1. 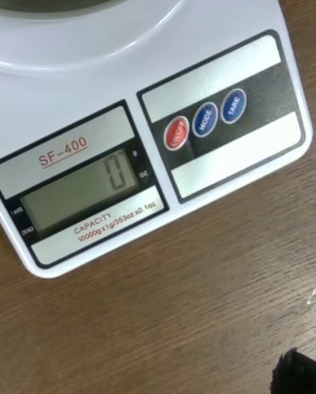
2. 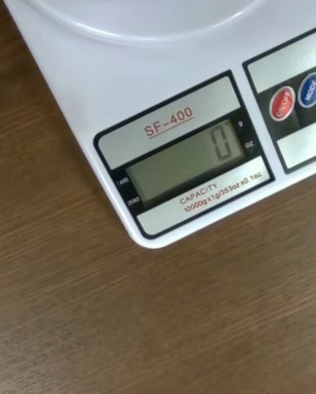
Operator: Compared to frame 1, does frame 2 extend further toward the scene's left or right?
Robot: left
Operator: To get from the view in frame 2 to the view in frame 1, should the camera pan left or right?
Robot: right
